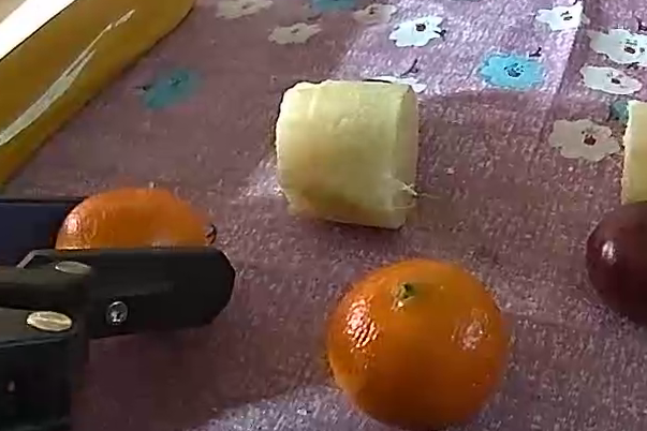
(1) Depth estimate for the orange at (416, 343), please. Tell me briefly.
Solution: The distance from the camera to the orange at (416, 343) is 5 in.
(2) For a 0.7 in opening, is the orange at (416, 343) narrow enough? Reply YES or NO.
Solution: NO.
